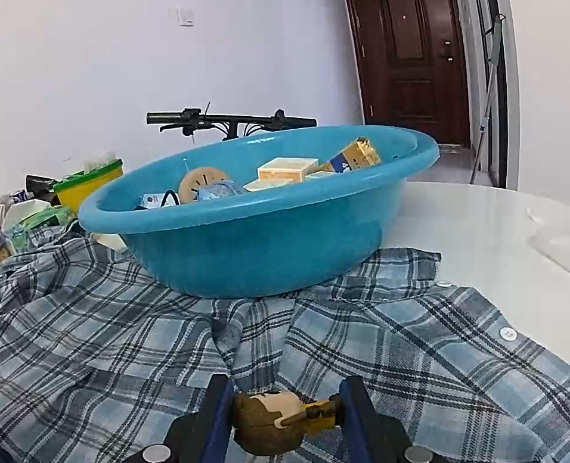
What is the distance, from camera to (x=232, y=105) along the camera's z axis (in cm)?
168.6

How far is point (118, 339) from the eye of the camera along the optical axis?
26.4 centimetres

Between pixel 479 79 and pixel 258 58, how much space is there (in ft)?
6.97

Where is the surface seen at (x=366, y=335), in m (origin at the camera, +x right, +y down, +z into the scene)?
(0.052, 0.065, 0.222)

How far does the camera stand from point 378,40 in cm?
357.3

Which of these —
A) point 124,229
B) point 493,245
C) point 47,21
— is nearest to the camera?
point 124,229

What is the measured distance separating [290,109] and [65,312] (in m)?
2.15

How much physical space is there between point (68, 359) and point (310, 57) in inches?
108.59

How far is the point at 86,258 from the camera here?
1.256 feet

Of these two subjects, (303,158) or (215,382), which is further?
(303,158)

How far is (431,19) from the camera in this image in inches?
127.21

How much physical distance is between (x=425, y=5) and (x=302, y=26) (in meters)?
1.81

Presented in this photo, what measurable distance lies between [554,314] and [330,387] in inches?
7.10

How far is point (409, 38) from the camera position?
3.42 metres

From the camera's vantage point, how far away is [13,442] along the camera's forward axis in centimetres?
16.5

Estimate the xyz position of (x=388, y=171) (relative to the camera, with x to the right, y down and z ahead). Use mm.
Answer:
(63, -38, 218)

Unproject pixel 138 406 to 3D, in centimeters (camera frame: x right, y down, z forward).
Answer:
(-9.3, 10.7, 19.8)

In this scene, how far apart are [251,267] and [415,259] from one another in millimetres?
148

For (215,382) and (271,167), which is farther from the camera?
(271,167)

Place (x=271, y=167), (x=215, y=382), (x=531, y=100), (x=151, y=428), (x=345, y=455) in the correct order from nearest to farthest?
1. (x=215, y=382)
2. (x=345, y=455)
3. (x=151, y=428)
4. (x=271, y=167)
5. (x=531, y=100)

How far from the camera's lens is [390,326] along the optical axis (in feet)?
0.77

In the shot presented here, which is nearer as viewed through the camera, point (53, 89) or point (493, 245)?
point (493, 245)

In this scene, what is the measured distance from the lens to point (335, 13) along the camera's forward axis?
3.16 meters
